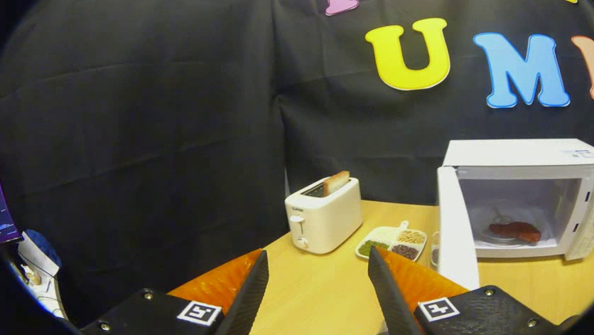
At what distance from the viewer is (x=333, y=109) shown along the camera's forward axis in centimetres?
90.9

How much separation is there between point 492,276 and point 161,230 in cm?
91.4

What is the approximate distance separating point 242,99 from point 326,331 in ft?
2.90

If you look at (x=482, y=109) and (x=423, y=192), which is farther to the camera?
(x=423, y=192)

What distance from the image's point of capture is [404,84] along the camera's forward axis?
72.2cm

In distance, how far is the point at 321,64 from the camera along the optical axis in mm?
885

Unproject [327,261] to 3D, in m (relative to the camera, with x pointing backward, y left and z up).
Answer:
(-0.500, -0.068, -0.252)

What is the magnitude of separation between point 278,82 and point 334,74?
0.869 ft

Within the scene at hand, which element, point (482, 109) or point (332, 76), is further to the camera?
point (332, 76)

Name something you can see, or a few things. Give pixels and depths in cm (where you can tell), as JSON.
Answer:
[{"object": "white microwave", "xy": [532, 198]}, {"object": "white toaster", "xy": [323, 215], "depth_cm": 48.9}, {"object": "wooden table", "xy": [319, 314], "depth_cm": 34.0}]

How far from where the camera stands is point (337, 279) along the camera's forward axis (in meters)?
0.43

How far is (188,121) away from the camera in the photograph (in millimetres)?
723

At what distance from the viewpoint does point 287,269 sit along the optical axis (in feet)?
1.64

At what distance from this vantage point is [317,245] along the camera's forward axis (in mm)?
514

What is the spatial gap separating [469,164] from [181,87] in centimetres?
84.1

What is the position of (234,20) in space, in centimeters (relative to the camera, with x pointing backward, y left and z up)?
(-77.5, 28.4, 70.4)

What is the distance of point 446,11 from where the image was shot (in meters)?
0.52

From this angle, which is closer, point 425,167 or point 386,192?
point 425,167
